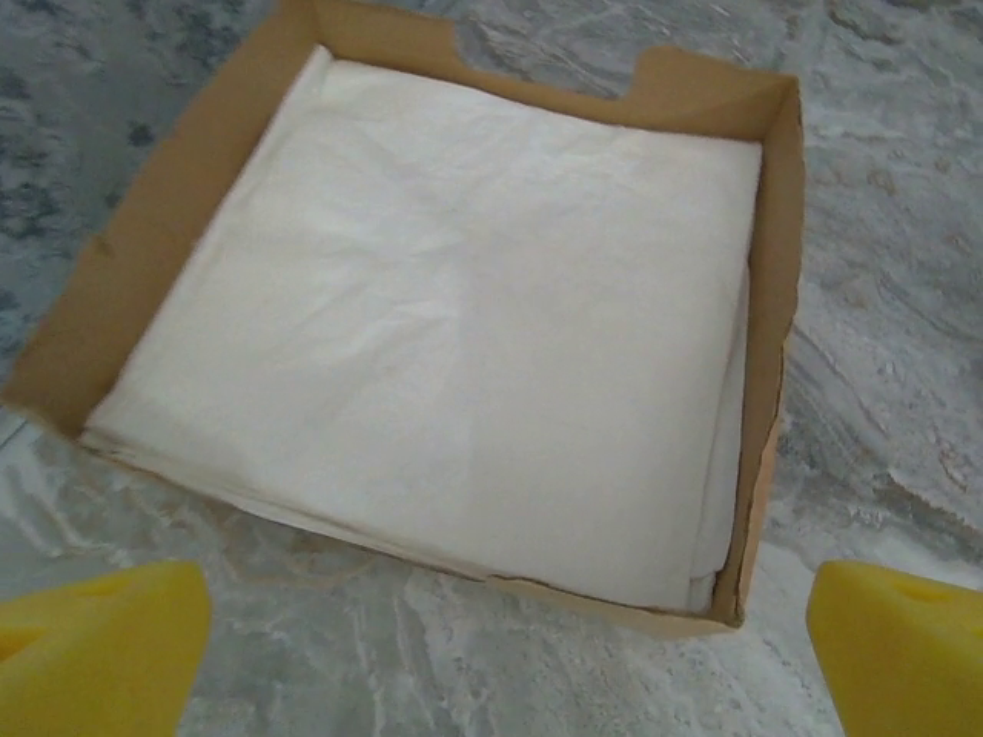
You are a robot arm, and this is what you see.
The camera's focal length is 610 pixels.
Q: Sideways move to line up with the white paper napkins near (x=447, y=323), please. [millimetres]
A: 21 to the left
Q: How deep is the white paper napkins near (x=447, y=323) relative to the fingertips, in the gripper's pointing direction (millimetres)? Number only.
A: 134
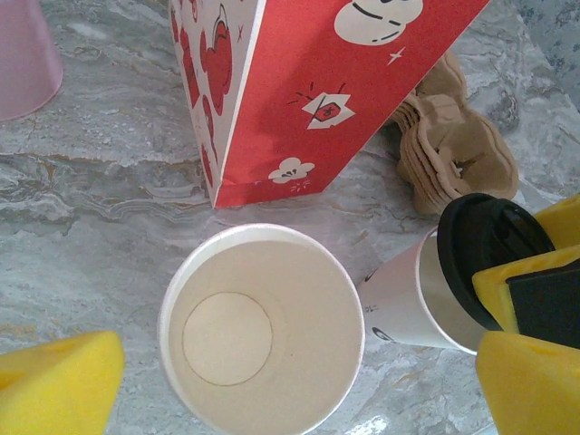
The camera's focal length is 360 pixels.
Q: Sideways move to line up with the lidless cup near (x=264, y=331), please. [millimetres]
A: 24 to the left
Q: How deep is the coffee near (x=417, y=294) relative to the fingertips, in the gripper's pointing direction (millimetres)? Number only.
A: 110
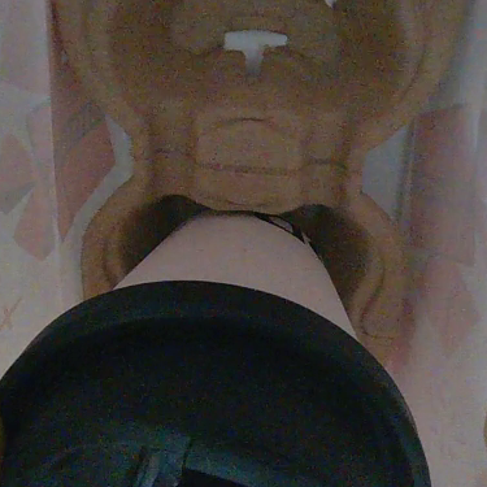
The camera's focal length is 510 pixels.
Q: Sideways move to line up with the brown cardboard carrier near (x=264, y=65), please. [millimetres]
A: 8 to the right
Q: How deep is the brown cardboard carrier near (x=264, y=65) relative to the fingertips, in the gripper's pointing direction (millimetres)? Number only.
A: 104
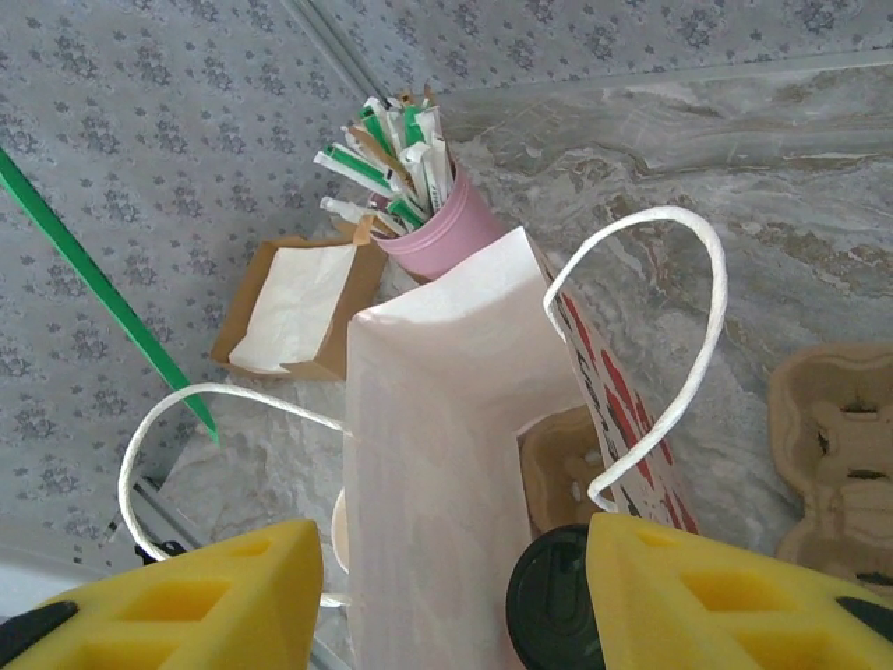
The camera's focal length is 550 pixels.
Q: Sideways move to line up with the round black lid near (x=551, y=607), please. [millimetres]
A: 57 to the right
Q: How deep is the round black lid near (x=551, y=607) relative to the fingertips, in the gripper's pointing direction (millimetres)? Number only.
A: 138
